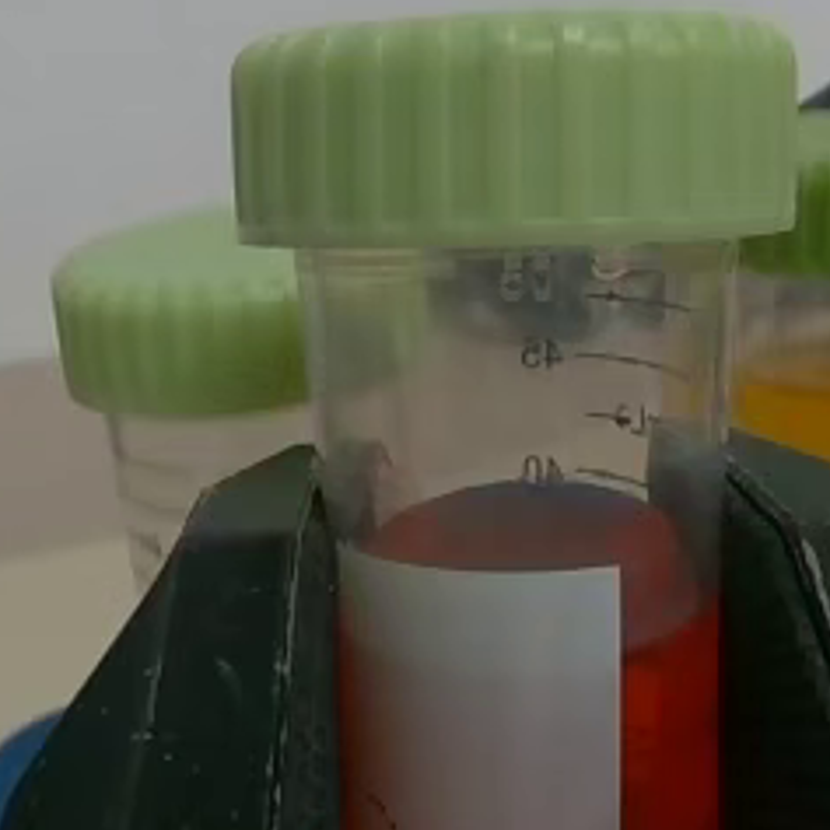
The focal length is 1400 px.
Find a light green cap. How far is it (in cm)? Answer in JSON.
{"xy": [488, 127], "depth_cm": 7.0}
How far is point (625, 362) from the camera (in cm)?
7.6
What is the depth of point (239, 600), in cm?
7.4
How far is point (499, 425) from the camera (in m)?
0.076
